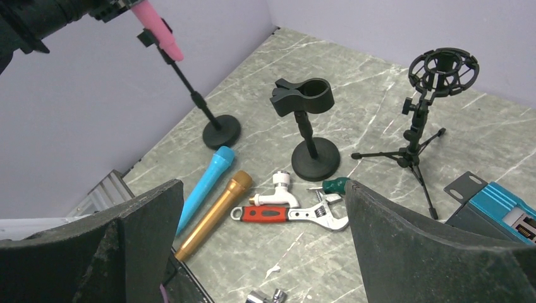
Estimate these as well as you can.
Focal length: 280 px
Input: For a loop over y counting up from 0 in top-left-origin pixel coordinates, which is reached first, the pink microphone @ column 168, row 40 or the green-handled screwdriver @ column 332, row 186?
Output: the pink microphone
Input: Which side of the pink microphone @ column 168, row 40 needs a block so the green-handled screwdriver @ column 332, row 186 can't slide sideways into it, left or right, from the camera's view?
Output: right
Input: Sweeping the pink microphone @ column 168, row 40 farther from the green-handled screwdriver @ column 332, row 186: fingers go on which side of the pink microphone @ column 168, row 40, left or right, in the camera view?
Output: right
